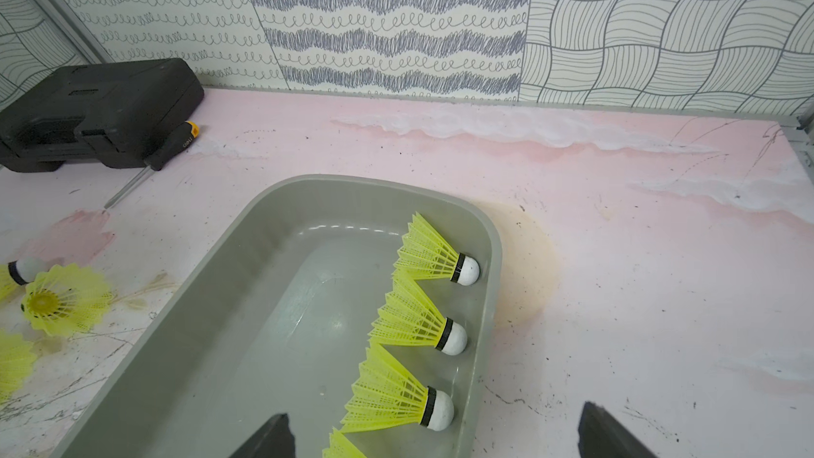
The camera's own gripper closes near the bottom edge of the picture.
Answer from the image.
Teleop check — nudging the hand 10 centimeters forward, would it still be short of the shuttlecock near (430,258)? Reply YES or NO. YES
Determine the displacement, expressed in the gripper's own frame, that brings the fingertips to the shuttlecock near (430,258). 0.6 centimeters left, 5.6 centimeters down and 19.7 centimeters forward
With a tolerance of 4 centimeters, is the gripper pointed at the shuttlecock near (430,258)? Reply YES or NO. NO
